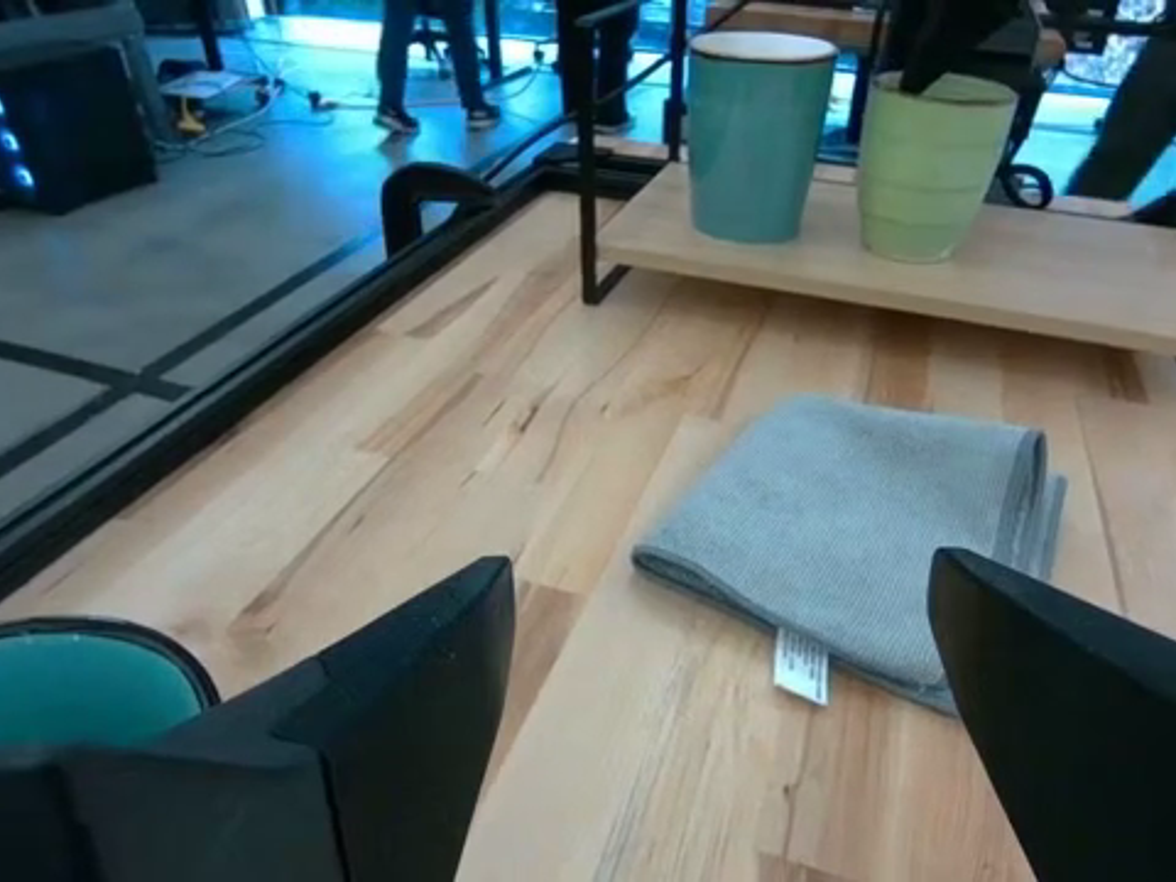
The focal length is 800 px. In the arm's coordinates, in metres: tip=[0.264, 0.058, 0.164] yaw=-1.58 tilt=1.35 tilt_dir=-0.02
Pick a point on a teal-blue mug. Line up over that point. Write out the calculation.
Teal-blue mug: pixel (760, 82)
Spot straight below the gripper: below the picture
Error right in the picture ≈ 0.057 m
Error up in the picture ≈ 0.429 m
Picture right, in the arm's axes = (cos(yaw), sin(yaw)) = (cos(-1.58), sin(-1.58)) = (-0.009, -1.000)
Picture up, in the arm's axes = (-sin(yaw), cos(yaw)) = (1.000, -0.009)
Move = error right × picture right + error up × picture up = 0.057 × (-0.009, -1.000) + 0.429 × (1.000, -0.009) = (0.428, -0.061) m
Target = tip + move = (0.264, 0.058) + (0.428, -0.061) = (0.692, -0.003) m
Distance to move = √(0.428² + (-0.061)²) = 0.432 m
Lined up before the move (within 0.02 m)? 0.432 ≥ 0.02, so no
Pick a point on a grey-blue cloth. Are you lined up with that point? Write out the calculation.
Grey-blue cloth: pixel (851, 486)
Spot straight below the gripper: below the picture
Error right in the picture ≈ 0.094 m
Error up in the picture ≈ 0.226 m
Picture right, in the arm's axes = (cos(yaw), sin(yaw)) = (cos(-1.58), sin(-1.58)) = (-0.009, -1.000)
Picture up, in the arm's axes = (-sin(yaw), cos(yaw)) = (1.000, -0.009)
Move = error right × picture right + error up × picture up = 0.094 × (-0.009, -1.000) + 0.226 × (1.000, -0.009) = (0.225, -0.096) m
Target = tip + move = (0.264, 0.058) + (0.225, -0.096) = (0.489, -0.038) m
Distance to move = √(0.225² + (-0.096)²) = 0.245 m
Lined up (within 0.02 m)? 0.245 ≥ 0.02, so no
